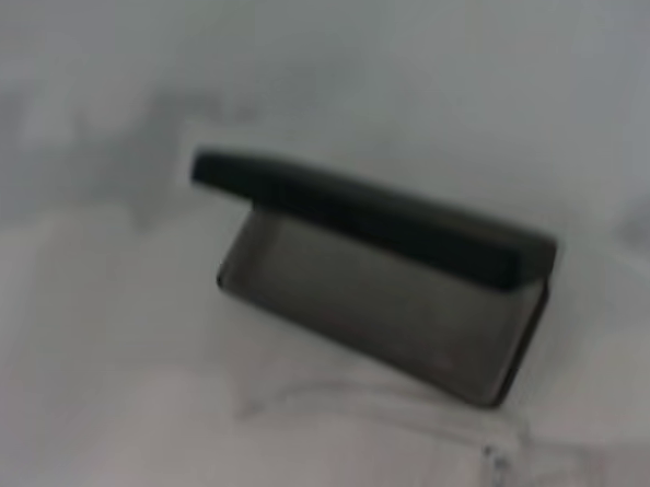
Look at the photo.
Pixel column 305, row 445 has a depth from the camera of 0.310m.
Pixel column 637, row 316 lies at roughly 0.286m from the camera.
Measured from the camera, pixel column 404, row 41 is 0.372m away.
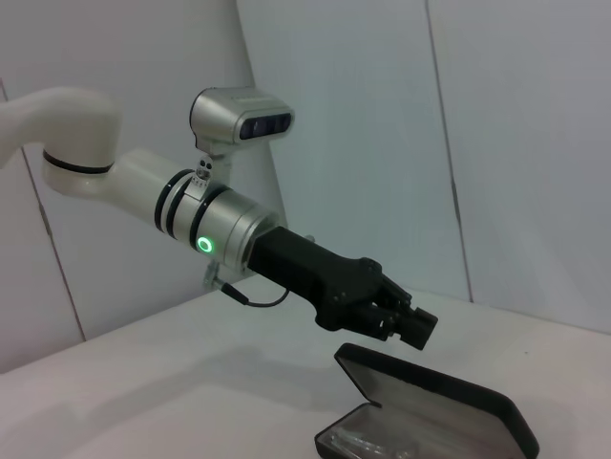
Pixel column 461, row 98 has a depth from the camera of 0.622m.
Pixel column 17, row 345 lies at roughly 0.796m from the camera.
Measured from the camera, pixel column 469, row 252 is 0.684m away.
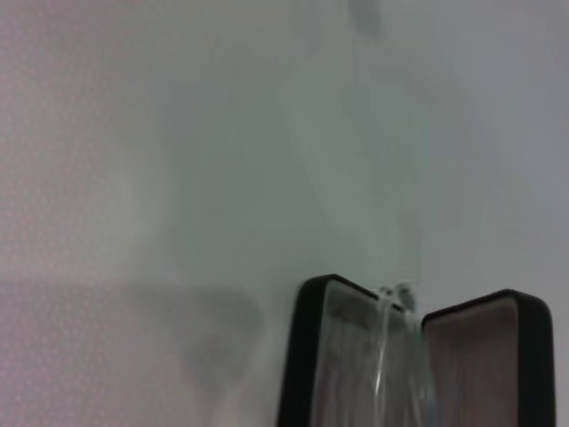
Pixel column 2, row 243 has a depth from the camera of 0.143m.
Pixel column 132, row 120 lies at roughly 0.176m from the camera.
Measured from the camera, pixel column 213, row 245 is 0.187m away.
